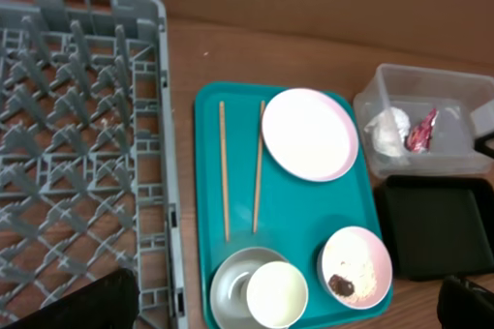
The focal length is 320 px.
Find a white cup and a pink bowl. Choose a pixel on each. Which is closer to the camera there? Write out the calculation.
White cup: pixel (274, 289), depth: about 37.7 cm
Pink bowl: pixel (341, 242), depth: about 51.2 cm
Depths: 37.7 < 51.2
Closer: white cup
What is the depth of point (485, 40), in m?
0.79
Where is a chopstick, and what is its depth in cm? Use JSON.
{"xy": [260, 156], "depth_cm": 53.3}
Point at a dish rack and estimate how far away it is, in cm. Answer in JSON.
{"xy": [78, 193], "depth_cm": 41.1}
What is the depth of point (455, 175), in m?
0.67
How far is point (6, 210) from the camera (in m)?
0.37
